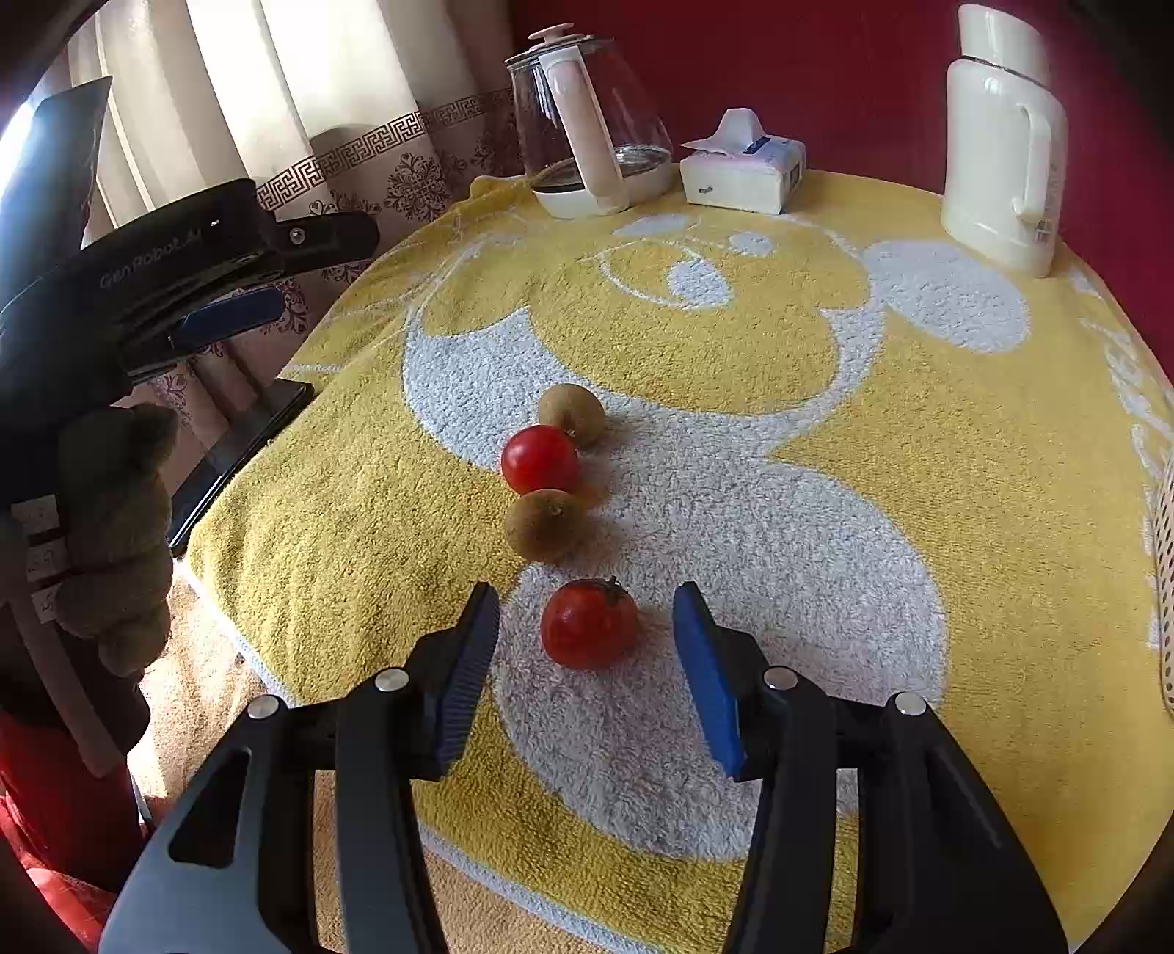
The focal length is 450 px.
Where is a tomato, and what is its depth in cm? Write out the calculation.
Location: (588, 617)
Edges: (541, 626), (638, 622)
Apparent size = √((638 - 541)² + (626 - 622)²) = 97 px
Actual size ≈ 2.9 cm
Distance = focal length × actual size / apparent size = 450 × 2.9 / 97 = 13.5 cm
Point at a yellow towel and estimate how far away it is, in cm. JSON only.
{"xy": [899, 455], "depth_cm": 15.1}
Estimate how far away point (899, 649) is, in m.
0.109
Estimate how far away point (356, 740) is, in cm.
5.8
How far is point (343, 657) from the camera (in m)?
0.151
